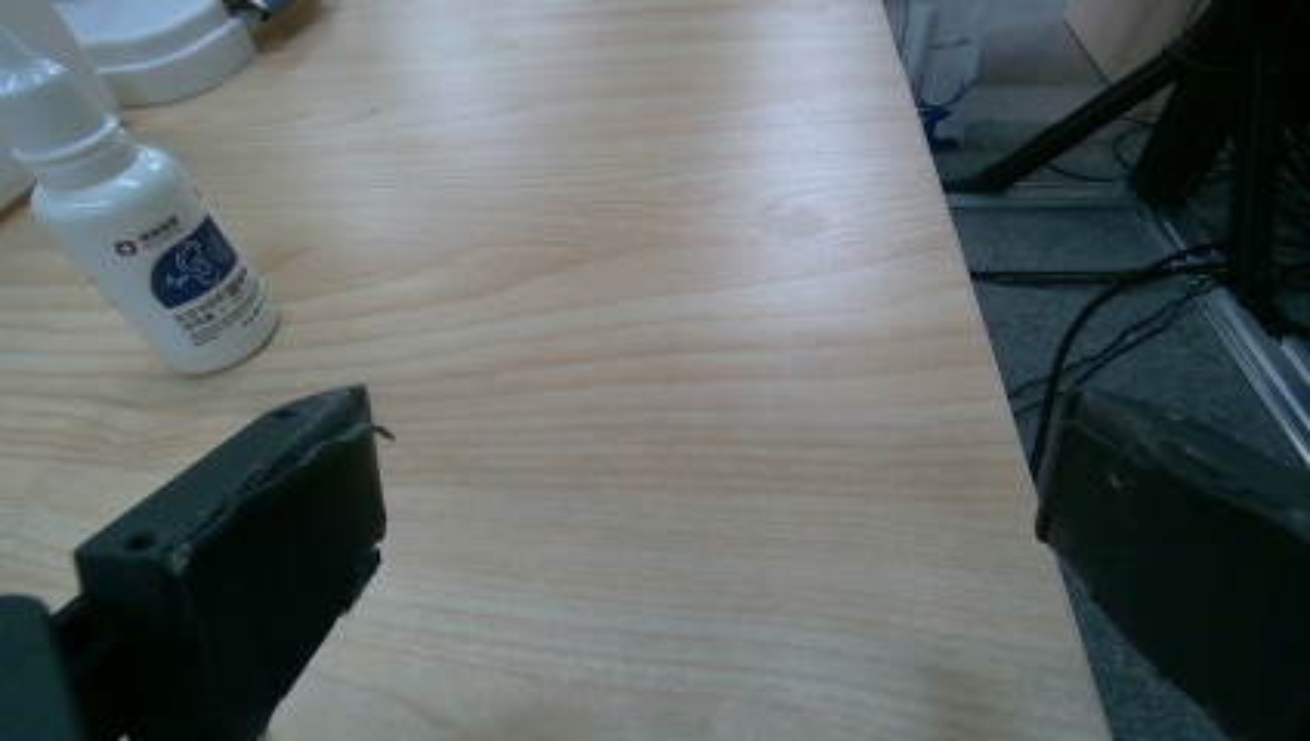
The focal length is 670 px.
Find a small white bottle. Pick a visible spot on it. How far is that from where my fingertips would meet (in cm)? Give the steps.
Where the fingertips would meet: pixel (707, 409), depth: about 11.2 cm
Small white bottle: pixel (122, 208), depth: about 14.5 cm
Ahead = object depth - fingertip depth = 14.5 - 11.2 = 3.3 cm
Right of the fingertips: about -12.5 cm
Down from the fingertips: about -4.2 cm
Straight-line distance = sqrt(ahead^2 + right^2 + down^2) = sqrt(3.3^2 + (-12.5)^2 + (-4.2)^2) = 13.6 cm
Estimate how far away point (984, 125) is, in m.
1.283
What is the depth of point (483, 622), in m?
0.123
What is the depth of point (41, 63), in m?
0.135
